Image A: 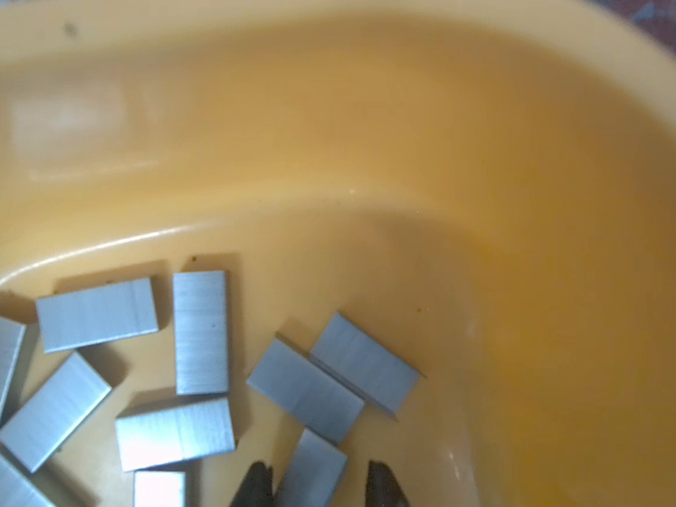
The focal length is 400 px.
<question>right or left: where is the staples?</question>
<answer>Left</answer>
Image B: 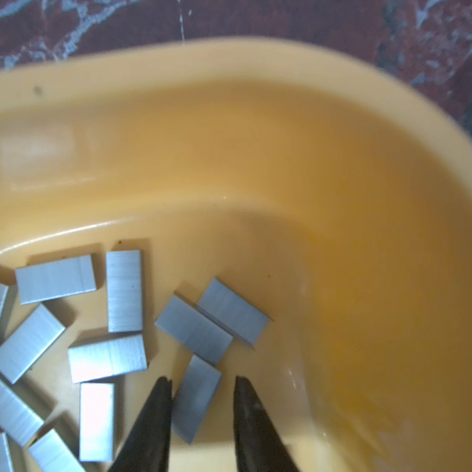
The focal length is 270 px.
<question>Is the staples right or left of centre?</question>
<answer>Left</answer>
